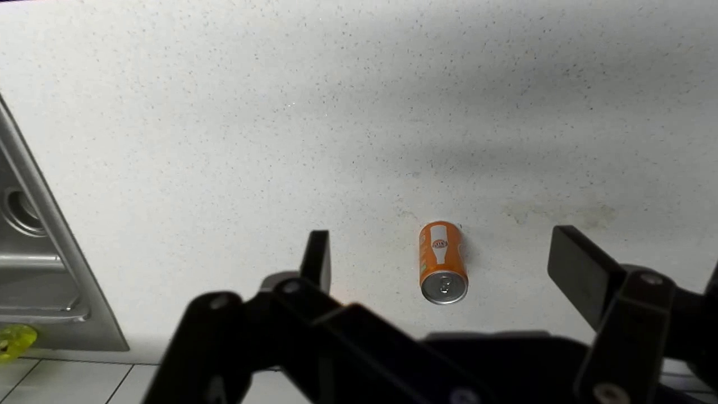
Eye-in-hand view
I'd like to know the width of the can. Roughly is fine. 49 mm.
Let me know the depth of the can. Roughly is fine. 460 mm.
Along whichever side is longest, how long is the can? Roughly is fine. 105 mm.
